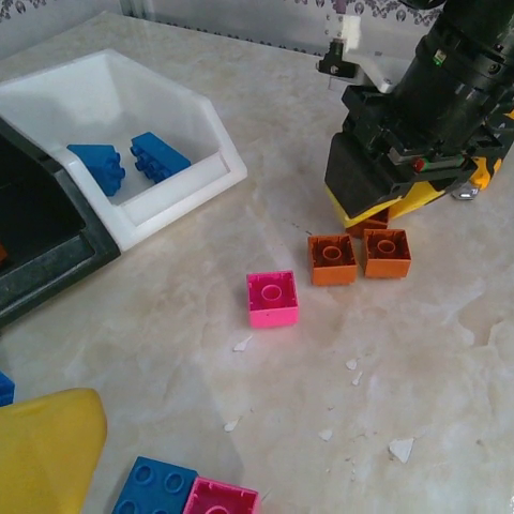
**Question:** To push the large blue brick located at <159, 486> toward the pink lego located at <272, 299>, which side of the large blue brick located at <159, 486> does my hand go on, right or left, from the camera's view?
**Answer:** left

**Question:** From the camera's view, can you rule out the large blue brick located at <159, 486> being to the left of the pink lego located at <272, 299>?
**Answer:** no

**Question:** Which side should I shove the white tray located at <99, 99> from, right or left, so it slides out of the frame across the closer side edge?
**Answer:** right

